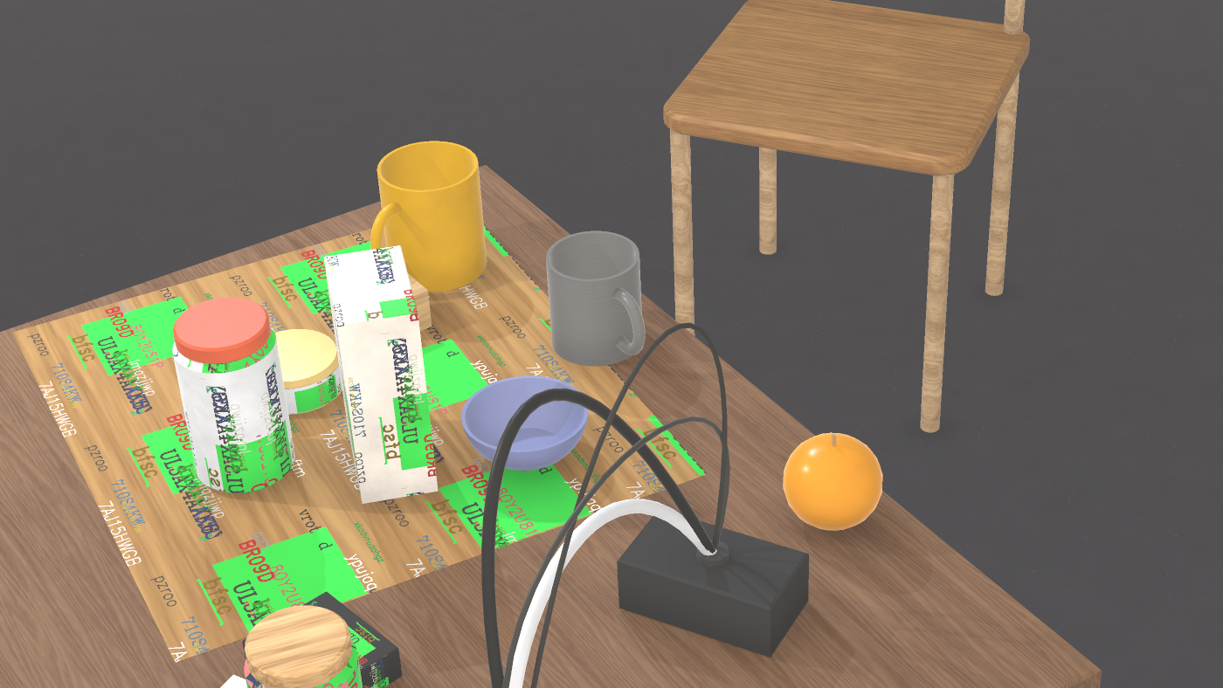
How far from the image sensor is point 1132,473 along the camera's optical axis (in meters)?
2.999

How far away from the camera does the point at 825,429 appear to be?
3.113m

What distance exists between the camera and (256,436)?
1660 millimetres

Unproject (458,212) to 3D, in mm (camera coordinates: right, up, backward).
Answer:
(-136, 116, -1885)

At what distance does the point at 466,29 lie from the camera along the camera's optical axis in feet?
13.903

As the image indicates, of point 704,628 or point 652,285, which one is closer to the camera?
point 704,628

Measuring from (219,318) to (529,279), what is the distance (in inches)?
14.56

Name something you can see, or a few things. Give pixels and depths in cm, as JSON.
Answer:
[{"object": "box", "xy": [382, 373], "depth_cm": 161.0}, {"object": "mug", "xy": [432, 216], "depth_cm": 187.7}]

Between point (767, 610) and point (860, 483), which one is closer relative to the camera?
point (767, 610)

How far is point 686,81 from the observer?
3040 mm

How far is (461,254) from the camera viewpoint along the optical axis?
191.0 centimetres

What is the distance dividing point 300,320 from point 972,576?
0.659 m

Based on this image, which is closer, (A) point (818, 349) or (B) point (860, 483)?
(B) point (860, 483)

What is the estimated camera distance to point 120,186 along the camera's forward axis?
3781mm

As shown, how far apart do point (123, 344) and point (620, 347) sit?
0.443 meters

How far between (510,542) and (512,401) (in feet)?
0.507

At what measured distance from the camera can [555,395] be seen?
52.84 inches

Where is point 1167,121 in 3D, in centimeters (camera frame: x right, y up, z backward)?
(99.7, 39.9, -381.5)
